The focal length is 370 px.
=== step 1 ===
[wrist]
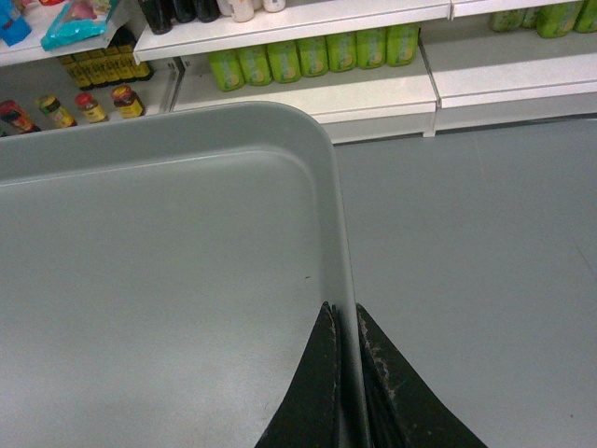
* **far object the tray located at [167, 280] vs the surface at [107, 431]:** the tray located at [167, 280]
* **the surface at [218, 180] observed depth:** 14.1cm
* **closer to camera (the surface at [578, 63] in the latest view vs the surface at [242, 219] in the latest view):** the surface at [242, 219] in the latest view
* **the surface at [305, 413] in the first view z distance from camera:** 6.3cm
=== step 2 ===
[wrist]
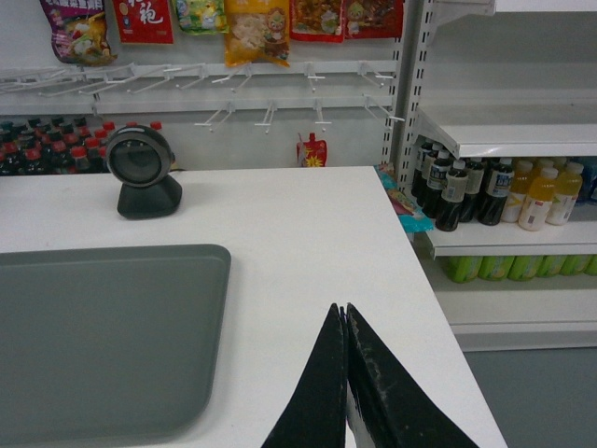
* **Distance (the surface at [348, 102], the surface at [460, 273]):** 67.1cm
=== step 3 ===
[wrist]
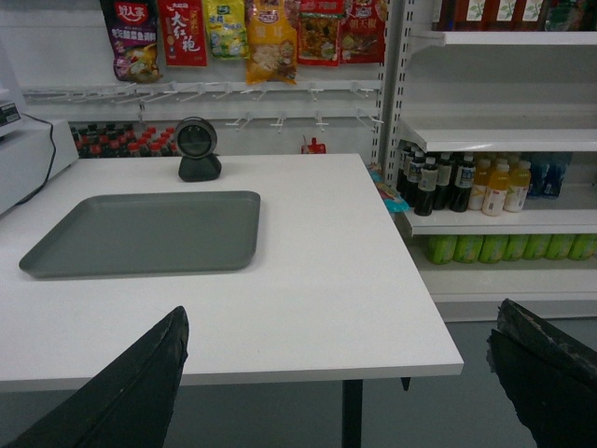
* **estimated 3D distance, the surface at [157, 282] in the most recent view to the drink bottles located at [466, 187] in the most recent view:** 114.4cm
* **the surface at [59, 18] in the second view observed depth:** 94.4cm
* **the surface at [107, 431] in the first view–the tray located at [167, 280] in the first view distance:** 4.4cm
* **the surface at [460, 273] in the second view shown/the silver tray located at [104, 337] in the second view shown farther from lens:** the surface at [460, 273] in the second view shown
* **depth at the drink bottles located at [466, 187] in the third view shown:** 132.9cm
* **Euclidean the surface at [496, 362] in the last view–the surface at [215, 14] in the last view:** 137.6cm
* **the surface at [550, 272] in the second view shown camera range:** 128.0cm
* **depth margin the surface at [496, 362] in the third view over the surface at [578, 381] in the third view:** 2.5cm
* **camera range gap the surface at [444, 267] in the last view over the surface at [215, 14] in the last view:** 29.6cm
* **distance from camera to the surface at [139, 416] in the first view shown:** 9.6cm
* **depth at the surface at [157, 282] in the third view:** 52.9cm
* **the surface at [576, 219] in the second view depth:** 114.3cm
